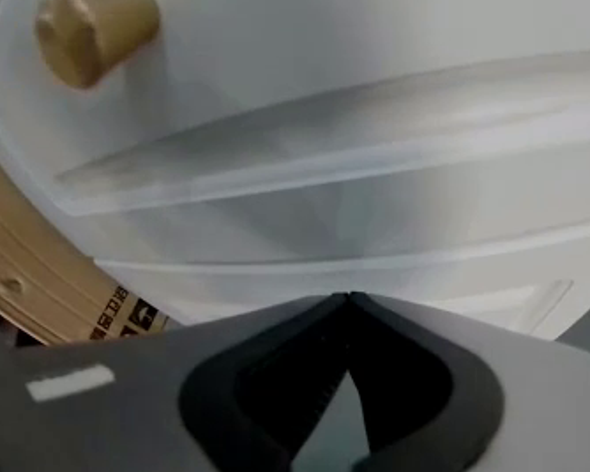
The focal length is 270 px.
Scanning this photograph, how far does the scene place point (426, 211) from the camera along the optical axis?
74 millimetres

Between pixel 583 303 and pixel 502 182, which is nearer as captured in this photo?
pixel 502 182

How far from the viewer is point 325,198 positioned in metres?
0.080

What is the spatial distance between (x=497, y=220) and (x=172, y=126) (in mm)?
104

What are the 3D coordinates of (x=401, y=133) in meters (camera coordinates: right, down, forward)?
(0.026, -0.025, 0.058)

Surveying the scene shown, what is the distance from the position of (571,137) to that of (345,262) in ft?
0.284

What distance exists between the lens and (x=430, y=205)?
0.072m

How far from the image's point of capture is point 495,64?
37 millimetres

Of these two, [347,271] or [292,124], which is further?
[347,271]

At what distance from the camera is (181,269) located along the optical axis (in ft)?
0.496

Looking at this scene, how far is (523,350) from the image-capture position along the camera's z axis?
0.057 metres

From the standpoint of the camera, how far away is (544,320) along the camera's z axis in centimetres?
15.2

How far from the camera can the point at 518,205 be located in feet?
0.214

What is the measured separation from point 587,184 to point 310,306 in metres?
0.106

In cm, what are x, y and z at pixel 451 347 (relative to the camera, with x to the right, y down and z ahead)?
(4.1, 3.4, 6.7)

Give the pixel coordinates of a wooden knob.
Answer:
[94, 36]

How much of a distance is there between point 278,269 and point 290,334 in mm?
40

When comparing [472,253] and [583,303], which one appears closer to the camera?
[472,253]
